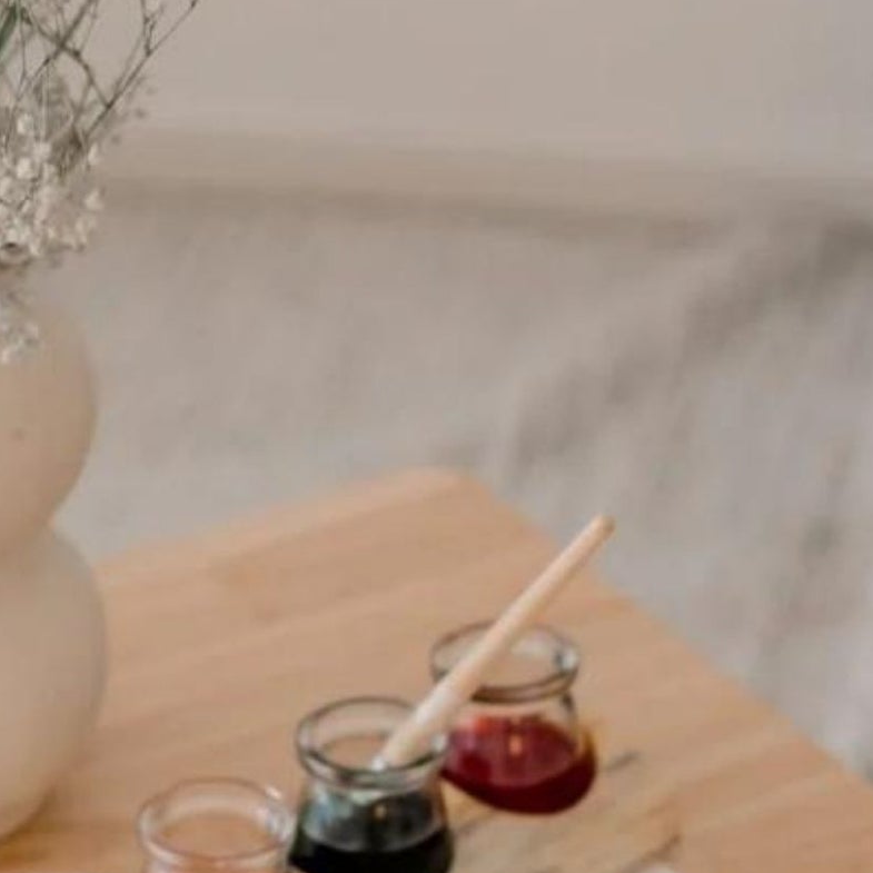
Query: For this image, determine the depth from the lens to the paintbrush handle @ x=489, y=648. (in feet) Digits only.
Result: 6.5
